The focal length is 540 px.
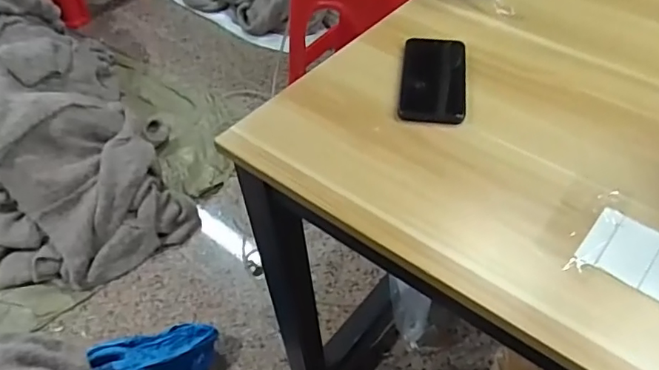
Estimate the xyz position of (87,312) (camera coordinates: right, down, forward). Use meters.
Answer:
(-0.559, 0.296, 1.258)

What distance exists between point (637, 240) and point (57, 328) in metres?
1.206

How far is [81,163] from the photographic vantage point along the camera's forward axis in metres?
1.351

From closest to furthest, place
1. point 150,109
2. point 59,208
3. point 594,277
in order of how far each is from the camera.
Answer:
point 594,277 < point 59,208 < point 150,109

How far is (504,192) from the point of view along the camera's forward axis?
21.34 inches

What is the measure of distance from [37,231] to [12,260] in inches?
3.59

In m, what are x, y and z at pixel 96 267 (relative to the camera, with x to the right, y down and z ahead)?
(-0.557, 0.199, 1.310)

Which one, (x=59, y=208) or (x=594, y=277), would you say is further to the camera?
(x=59, y=208)

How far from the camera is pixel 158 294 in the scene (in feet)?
4.218

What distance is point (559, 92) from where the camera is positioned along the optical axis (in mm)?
639

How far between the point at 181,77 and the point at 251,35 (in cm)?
29.8

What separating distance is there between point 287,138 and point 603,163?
0.349 metres

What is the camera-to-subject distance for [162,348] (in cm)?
116.0

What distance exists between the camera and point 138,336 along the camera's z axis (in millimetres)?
1202

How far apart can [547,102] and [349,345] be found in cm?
67.3

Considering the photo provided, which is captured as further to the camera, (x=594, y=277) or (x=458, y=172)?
(x=458, y=172)

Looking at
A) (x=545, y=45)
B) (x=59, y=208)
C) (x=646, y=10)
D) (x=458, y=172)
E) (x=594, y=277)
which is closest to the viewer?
(x=594, y=277)

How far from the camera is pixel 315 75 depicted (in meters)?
0.663

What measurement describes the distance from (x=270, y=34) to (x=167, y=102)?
45.1 cm

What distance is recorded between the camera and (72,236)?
1305 mm

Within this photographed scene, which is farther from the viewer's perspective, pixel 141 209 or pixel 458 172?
pixel 141 209

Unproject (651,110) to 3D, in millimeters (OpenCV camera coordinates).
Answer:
(367, -85, 597)

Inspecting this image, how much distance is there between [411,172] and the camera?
1.880 feet
